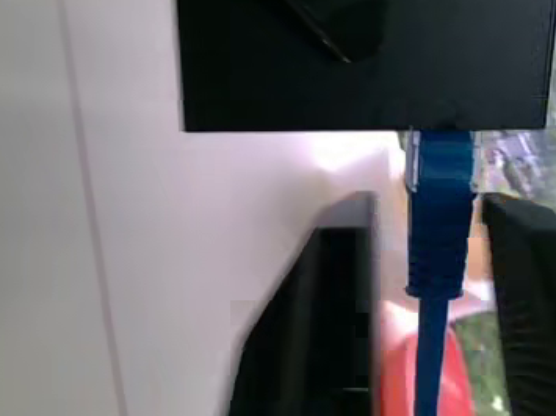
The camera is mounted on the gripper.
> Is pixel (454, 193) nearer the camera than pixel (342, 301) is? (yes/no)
no
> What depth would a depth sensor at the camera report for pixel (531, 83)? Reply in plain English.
From the lens, pixel (531, 83) is about 3.7 in away.
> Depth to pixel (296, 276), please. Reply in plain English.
Pixel (296, 276) has a depth from the camera of 3.1 in.
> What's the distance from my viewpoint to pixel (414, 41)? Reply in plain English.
Relative to the camera, pixel (414, 41) sits at a depth of 3.5 in.
